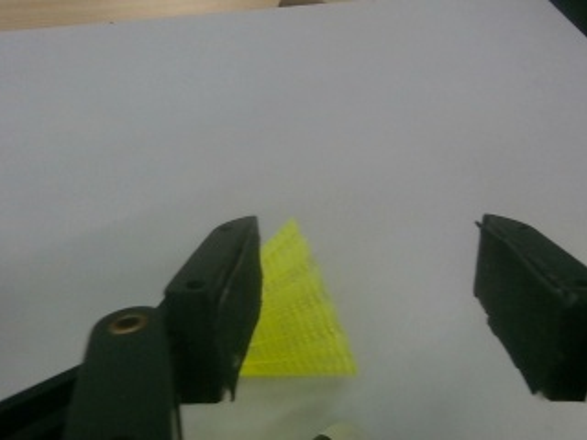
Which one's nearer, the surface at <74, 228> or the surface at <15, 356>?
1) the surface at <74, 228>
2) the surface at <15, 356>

2

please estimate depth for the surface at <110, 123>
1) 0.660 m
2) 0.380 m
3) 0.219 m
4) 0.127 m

3

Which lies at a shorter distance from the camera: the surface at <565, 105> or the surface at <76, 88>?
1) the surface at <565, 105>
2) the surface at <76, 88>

2

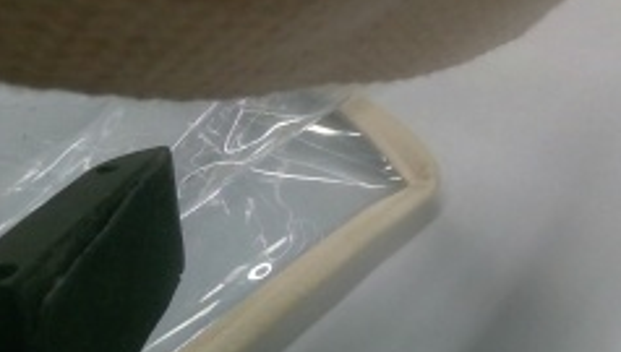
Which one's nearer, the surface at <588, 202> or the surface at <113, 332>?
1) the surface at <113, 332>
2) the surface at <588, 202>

1

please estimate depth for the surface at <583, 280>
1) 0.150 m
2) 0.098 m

1

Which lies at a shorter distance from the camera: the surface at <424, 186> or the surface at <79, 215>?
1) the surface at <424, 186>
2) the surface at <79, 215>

2

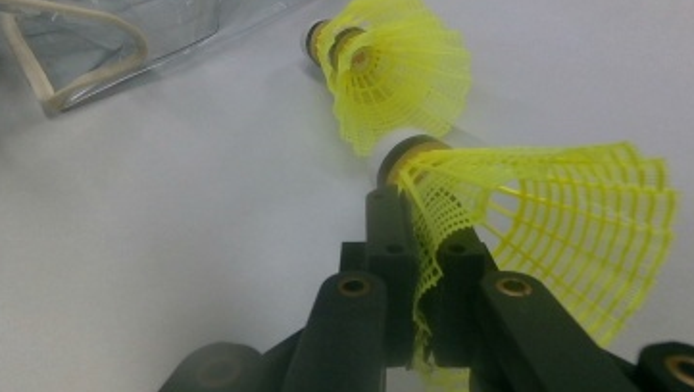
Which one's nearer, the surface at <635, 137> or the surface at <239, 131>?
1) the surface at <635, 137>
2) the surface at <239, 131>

1

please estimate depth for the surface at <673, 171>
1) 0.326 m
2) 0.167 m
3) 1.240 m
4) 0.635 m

2

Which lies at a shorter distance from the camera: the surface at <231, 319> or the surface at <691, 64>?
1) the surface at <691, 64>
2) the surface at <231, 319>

2

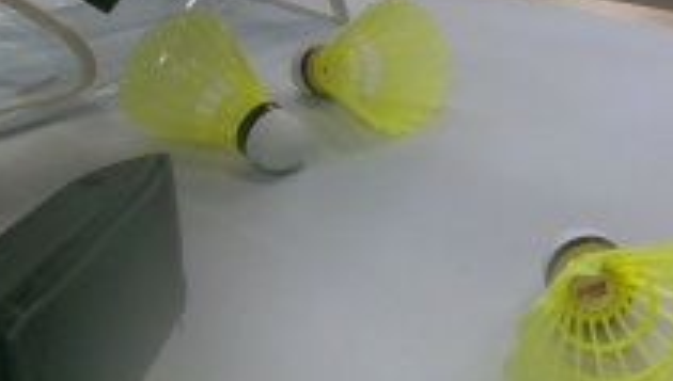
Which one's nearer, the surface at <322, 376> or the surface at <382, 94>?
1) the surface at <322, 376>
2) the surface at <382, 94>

1

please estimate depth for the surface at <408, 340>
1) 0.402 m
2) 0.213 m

2

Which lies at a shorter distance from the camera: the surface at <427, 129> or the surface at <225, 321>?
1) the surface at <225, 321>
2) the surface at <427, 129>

1

